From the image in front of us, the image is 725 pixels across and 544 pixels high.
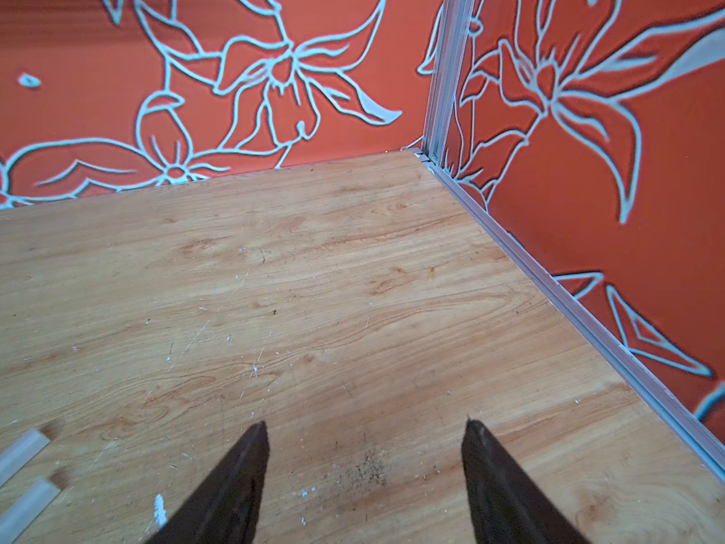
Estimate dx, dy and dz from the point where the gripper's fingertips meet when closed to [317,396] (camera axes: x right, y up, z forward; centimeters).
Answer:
(-3.8, -4.9, 16.2)

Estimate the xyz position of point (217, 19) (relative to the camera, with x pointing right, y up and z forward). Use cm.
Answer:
(-18.9, 30.8, 39.0)

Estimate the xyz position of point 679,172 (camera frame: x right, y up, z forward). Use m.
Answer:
(0.285, 0.083, 0.266)

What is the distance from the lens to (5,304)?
31.4 cm

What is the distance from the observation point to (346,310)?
31.6cm

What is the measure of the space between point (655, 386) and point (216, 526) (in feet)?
1.365

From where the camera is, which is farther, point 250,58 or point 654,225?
point 250,58

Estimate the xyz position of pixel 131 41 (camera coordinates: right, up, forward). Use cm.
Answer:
(-29.1, 27.2, 37.8)

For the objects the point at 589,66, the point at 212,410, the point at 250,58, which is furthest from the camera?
the point at 250,58

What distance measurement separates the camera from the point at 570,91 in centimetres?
34.0

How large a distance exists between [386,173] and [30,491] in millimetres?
487

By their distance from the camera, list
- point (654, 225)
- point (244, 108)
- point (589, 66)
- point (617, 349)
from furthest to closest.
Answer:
point (244, 108) > point (617, 349) > point (589, 66) > point (654, 225)

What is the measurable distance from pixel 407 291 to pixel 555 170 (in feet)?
0.809

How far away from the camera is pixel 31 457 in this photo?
225mm

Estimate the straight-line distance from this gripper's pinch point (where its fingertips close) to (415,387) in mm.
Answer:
179

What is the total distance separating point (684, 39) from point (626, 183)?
115mm

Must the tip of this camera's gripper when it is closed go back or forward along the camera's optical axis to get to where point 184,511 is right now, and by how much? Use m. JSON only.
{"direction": "back", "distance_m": 0.032}

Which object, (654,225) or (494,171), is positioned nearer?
(654,225)

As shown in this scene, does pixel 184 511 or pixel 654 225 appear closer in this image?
pixel 184 511

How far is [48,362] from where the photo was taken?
10.75 inches

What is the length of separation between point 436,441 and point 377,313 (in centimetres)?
12.1

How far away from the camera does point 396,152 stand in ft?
1.965

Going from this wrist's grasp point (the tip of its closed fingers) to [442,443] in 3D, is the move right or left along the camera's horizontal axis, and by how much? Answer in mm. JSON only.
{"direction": "right", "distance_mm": 61}

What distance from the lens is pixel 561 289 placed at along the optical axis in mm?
406

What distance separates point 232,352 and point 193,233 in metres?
0.187

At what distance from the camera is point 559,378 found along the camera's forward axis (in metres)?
0.271

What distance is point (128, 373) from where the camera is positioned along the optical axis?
268mm
